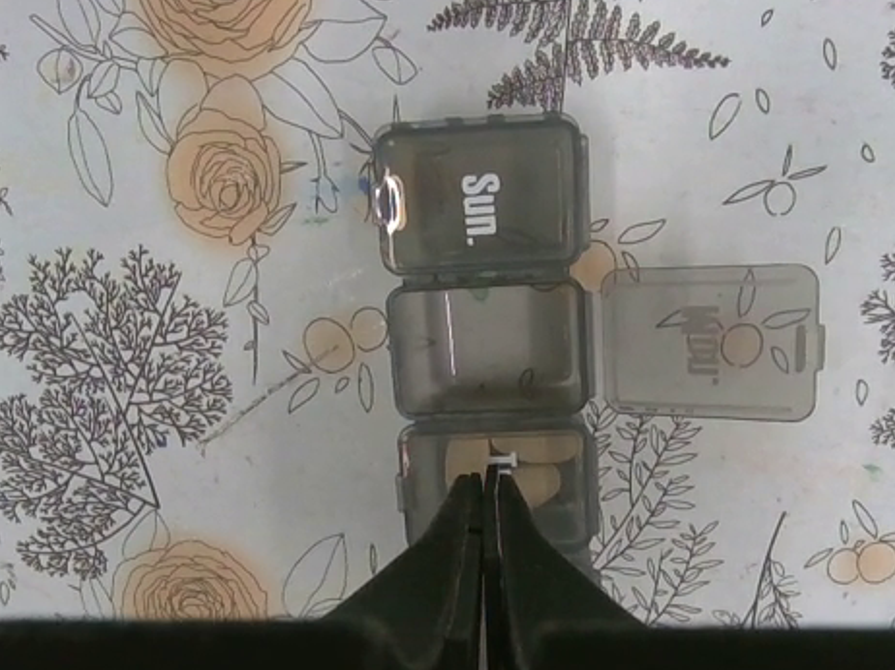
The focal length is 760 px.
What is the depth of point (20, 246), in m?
0.171
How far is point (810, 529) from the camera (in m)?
0.173
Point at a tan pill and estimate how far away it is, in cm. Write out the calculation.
Position in the image: (551, 448)
Opposite edges: (496, 448), (580, 448)
Apparent size = 580 − 496 = 84 px
Physical size ≈ 1.7 cm
Distance = focal length × physical size ÷ apparent size = 760 × 1.7 ÷ 84 = 15.4 cm
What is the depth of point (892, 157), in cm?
15.5
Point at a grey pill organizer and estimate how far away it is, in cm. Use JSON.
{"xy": [477, 200], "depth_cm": 14.0}
